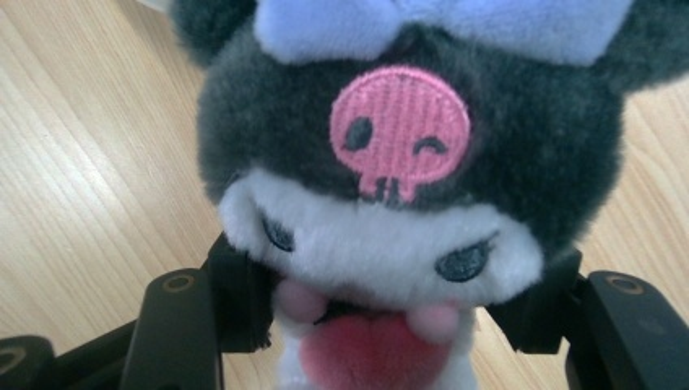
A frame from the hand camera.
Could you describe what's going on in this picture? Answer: A soft character toy with a black hood, a white face and a pink skull emblem on its forehead is seen up close, with a pale purple bow on top and a pink, heart-like shape below its face. Black gripper parts reach in from both lower sides, next to the toy. Behind it is a light wood-grain surface.
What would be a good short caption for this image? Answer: Black-hooded plush between gripper jaws
Kindly provide the distance between the spot at (359, 325) and the plush toy near (389, 186). Report lengths in inches. Just the number. Answer: 1.2
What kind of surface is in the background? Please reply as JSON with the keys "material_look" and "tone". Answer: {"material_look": "wood grain", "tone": "light"}
Estimate the distance between the camera and the spot at (359, 325). Report lengths in inches. Just the number. Answer: 2.8
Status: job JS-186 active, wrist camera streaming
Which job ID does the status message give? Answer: JS-186
